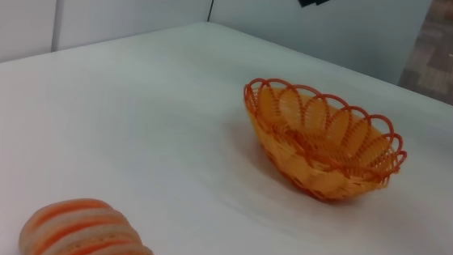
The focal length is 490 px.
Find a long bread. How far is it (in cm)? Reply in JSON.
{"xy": [91, 240], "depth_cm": 24.8}
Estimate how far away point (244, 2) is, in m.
0.905
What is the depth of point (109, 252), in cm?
24.1
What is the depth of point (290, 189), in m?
0.414
